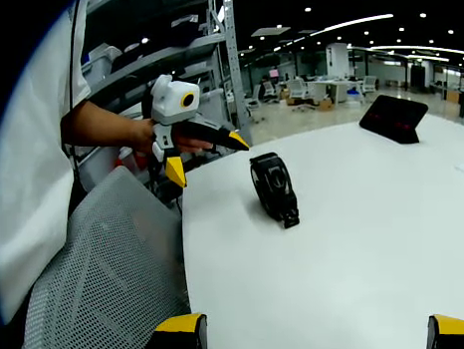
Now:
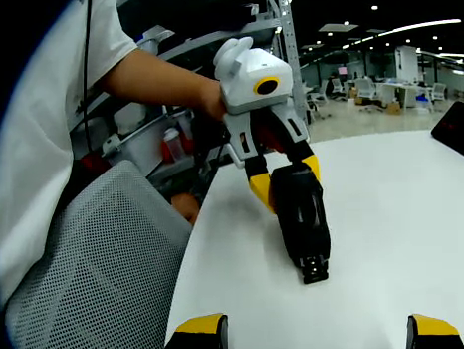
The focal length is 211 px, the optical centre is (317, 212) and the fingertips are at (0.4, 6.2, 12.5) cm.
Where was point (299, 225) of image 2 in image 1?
[276, 191]
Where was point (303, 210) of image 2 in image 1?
[280, 180]
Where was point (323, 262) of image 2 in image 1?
[296, 213]
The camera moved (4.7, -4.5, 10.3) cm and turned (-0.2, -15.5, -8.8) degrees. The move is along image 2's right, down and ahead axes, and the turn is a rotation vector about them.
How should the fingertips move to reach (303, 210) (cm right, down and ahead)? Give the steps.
Same point in image 1: (280, 180)
Lens distortion: small
Corrected for the turn = (280, 180) rotated by (0.2, 15.5, 8.8) degrees = (343, 179)
Shift in x = 343 − 303 = 40 px
Pixels from centre = 343 − 317 = 26 px
Depth = (focal length × move right − pixels from centre × move ahead) ÷ shift = (211 × 4.7 − 26 × 10.3) ÷ 40 = (991.7 − 267.8) ÷ 40 = 723.9 ÷ 40 = 18.1 cm
Right of the camera = (x − centre x) × depth ÷ focal length = (303 − 317) × 18.1 ÷ 211 = -1.2 cm
Down from the camera = (y − centre y) × depth ÷ focal length = (210 − 212) × 18.1 ÷ 211 = -0.2 cm
Offset = (right, down, depth) − fingertips = (-1.2, -0.2, 18.1) − (0.4, 6.2, 12.5) = (-1.6, -6.4, 5.6) cm
Between the fingers? no
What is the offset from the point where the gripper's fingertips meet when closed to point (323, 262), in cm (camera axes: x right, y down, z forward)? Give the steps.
Same point in image 1: (296, 213)
Lens distortion: small
Corrected for the turn = (296, 213) rotated by (0.2, 15.5, 8.8) degrees = (353, 213)
Shift in y = 213 − 262 = -49 px
Pixels from centre = 213 − 212 = 1 px
Depth = (focal length × move down − pixels from centre × move ahead) ÷ shift = (211 × (-4.5) − 1 × 10.3) ÷ (-49) = (-949.5 − 10.3) ÷ (-49) = -959.8 ÷ (-49) = 19.6 cm
Right of the camera = (x − centre x) × depth ÷ focal length = (323 − 317) × 19.6 ÷ 211 = 0.6 cm
Down from the camera = (y − centre y) × depth ÷ focal length = (262 − 212) × 19.6 ÷ 211 = 4.6 cm
Offset = (right, down, depth) − fingertips = (0.6, 4.6, 19.6) − (0.4, 6.2, 12.5) = (0.2, -1.6, 7.1) cm
Between the fingers? no
